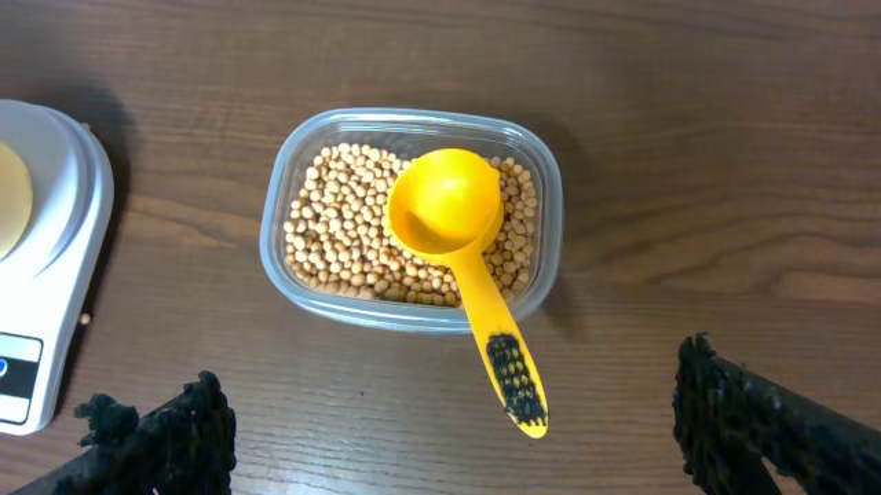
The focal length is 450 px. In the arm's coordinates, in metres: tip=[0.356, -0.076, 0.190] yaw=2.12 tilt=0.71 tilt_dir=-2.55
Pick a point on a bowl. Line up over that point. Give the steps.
Bowl: at (408, 131)
Spot straight below the gripper: (449, 387)
Error right in the picture ≈ -0.022 m
Error up in the picture ≈ 0.142 m
Picture right, in the arm's axes = (cos(yaw), sin(yaw)) = (cos(2.12), sin(2.12)) = (-0.522, 0.853)
Picture up, in the arm's axes = (-sin(yaw), cos(yaw)) = (-0.853, -0.522)
Move = error right · picture right + error up · picture up = -0.022 · (-0.522, 0.853) + 0.142 · (-0.853, -0.522) = (-0.110, -0.093) m
Goal = tip + move = (0.356, -0.076) + (-0.110, -0.093) = (0.246, -0.169) m
Distance to move = √((-0.110)² + (-0.093)²) = 0.144 m
Lined up to begin with (within 0.02 m)? 0.144 ≥ 0.02, so no
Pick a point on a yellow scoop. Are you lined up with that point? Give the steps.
Yellow scoop: at (445, 201)
Spot straight below the gripper: (449, 387)
Error right in the picture ≈ -0.001 m
Error up in the picture ≈ 0.105 m
Picture right, in the arm's axes = (cos(yaw), sin(yaw)) = (cos(2.12), sin(2.12)) = (-0.522, 0.853)
Picture up, in the arm's axes = (-sin(yaw), cos(yaw)) = (-0.853, -0.522)
Move = error right · picture right + error up · picture up = -0.001 · (-0.522, 0.853) + 0.105 · (-0.853, -0.522) = (-0.089, -0.056) m
Goal = tip + move = (0.356, -0.076) + (-0.089, -0.056) = (0.267, -0.132) m
Distance to move = √((-0.089)² + (-0.056)²) = 0.105 m
Lined up (within 0.02 m)? 0.105 ≥ 0.02, so no
